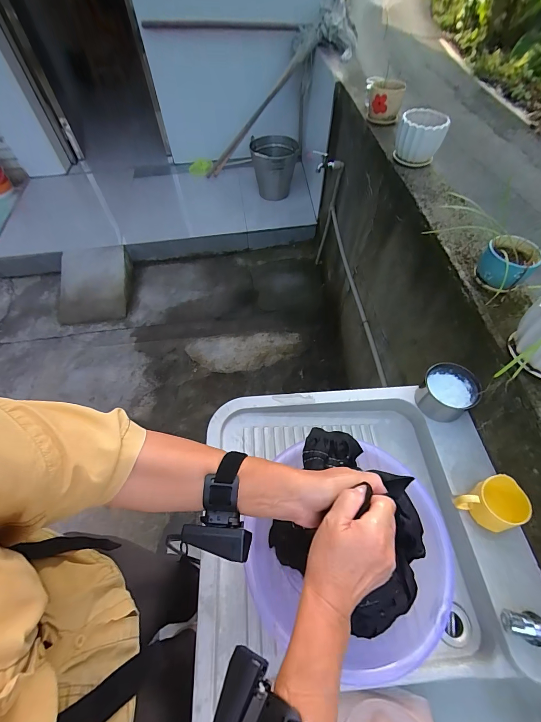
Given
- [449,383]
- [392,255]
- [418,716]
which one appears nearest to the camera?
[418,716]

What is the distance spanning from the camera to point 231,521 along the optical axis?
331mm

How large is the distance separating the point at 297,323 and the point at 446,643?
4.912 feet

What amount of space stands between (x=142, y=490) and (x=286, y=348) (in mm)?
1462

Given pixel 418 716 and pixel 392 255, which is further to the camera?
pixel 392 255

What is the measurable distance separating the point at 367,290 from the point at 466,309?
645 mm

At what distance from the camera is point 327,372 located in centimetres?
158.1

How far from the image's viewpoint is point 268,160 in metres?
1.896

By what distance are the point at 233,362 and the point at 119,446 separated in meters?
1.397

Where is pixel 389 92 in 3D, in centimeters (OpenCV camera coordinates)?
(42.3, -95.3, 111.5)

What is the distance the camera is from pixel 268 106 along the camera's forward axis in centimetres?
200.6

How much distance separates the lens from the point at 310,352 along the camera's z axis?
67.79 inches

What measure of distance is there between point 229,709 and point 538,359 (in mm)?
611

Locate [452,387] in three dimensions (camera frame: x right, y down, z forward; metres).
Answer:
(0.405, 0.060, 0.699)

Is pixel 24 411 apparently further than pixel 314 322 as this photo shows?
No

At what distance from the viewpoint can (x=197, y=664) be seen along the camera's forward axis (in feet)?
1.549

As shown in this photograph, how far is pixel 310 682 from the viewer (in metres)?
0.239

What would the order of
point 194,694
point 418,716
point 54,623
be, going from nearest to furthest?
point 54,623, point 194,694, point 418,716

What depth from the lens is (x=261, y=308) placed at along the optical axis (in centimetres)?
192.4

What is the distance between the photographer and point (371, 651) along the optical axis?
17.48 inches

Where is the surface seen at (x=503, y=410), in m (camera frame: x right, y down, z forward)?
(0.443, 0.094, 0.597)

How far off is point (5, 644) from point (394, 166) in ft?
4.128

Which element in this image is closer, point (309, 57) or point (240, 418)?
point (240, 418)
